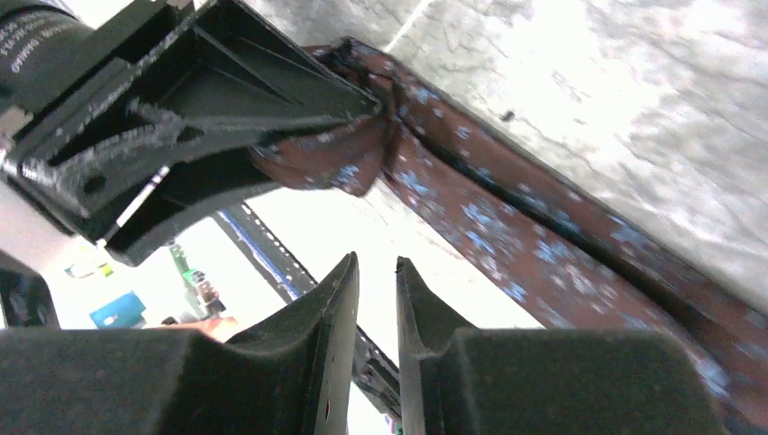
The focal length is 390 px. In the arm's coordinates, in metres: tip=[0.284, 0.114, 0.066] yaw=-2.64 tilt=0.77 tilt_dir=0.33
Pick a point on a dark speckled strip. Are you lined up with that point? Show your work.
Dark speckled strip: pixel (582, 269)
Where the gripper would land if lowered vertically: (456, 201)
Error right in the picture ≈ 0.058 m
Error up in the picture ≈ -0.001 m
Picture right, in the arm's axes = (cos(yaw), sin(yaw)) = (cos(-2.64), sin(-2.64)) = (-0.877, -0.481)
Picture up, in the arm's axes = (-sin(yaw), cos(yaw)) = (0.481, -0.877)
Move = error right × picture right + error up × picture up = 0.058 × (-0.877, -0.481) + (-0.001) × (0.481, -0.877) = (-0.051, -0.027) m
Target = tip + move = (0.284, 0.114) + (-0.051, -0.027) = (0.233, 0.087) m
Length of the move = √((-0.051)² + (-0.027)²) = 0.058 m
Lined up (within 0.02 m)? 0.058 ≥ 0.02, so no
